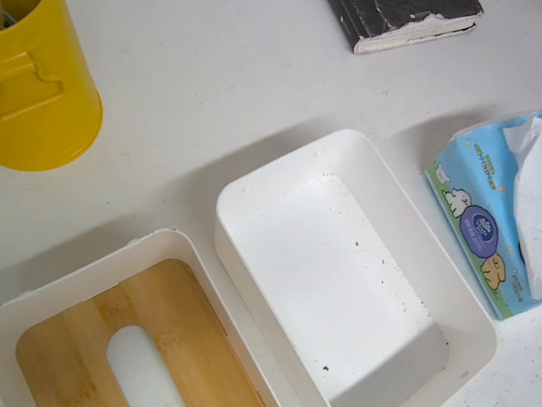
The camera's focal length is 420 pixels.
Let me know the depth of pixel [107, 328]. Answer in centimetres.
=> 27.8 cm
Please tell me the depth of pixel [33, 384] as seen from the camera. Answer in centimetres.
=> 25.9 cm
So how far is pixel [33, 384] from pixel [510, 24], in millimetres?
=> 546 mm
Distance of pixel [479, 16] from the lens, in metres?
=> 0.445 m
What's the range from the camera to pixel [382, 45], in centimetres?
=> 42.4 cm
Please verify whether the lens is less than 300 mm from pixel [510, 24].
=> no
